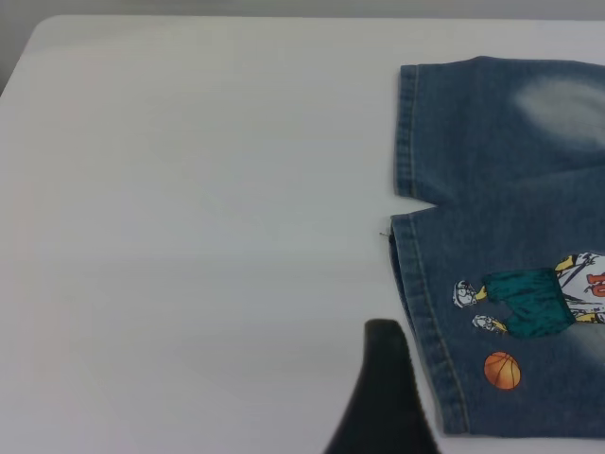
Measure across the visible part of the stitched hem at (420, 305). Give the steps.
Actual span ≈ 19.2 cm
Endpoints: (395, 217), (457, 433)
Apparent span = √((457 − 395)² + (433 − 217)²) = 225 px
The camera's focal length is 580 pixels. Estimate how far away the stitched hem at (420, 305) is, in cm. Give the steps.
Distance = focal length × actual span ÷ apparent span = 580 × 19.2 ÷ 225 = 49.5 cm
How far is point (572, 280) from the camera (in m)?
0.480
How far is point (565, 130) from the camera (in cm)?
58.4
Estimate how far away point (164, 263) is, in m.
0.506
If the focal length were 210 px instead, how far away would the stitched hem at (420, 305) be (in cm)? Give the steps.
Distance = focal length × actual span ÷ apparent span = 210 × 19.2 ÷ 225 = 17.9 cm
